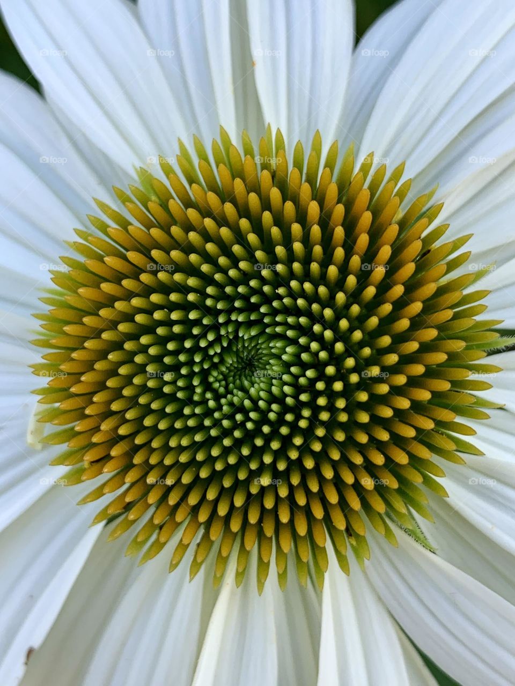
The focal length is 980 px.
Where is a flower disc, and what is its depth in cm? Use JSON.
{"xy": [265, 359], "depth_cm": 7.1}
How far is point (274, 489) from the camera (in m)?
0.07
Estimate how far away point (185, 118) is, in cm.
7.8
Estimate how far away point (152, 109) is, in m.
0.08
